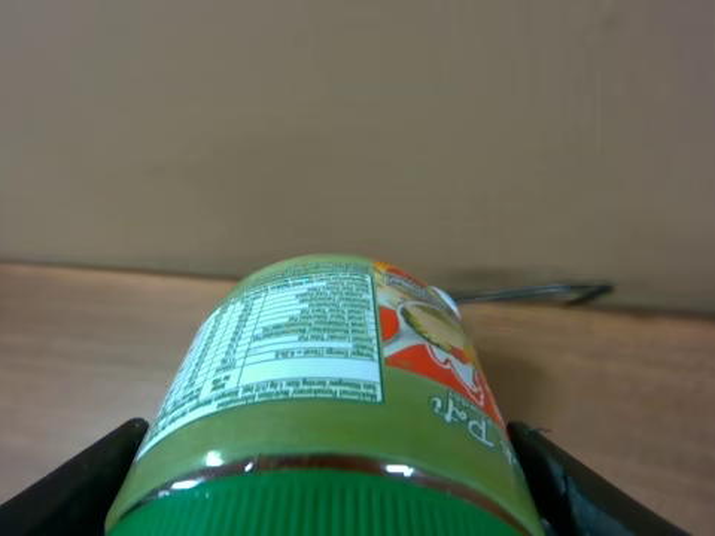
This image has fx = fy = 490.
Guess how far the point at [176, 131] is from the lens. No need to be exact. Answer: About 0.33 m
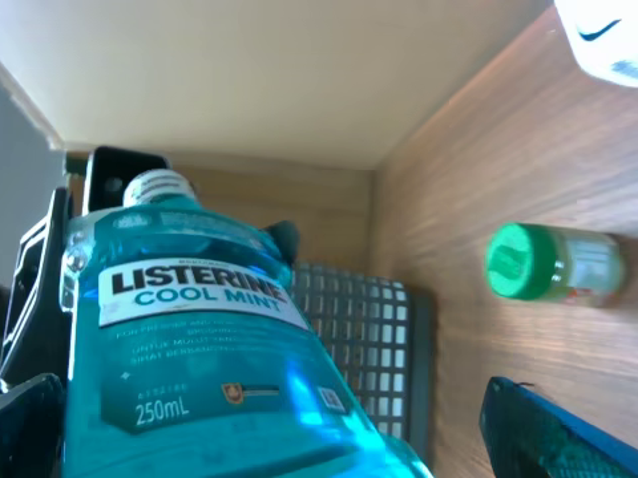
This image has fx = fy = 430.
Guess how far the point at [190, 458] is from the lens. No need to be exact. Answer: About 0.07 m
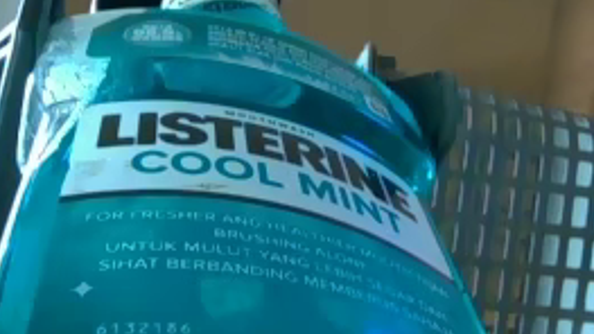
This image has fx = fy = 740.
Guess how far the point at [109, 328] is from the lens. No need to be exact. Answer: About 0.07 m
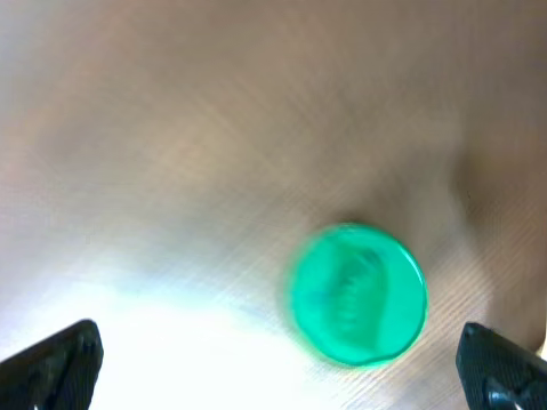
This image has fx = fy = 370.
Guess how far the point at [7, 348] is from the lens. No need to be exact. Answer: About 0.36 m
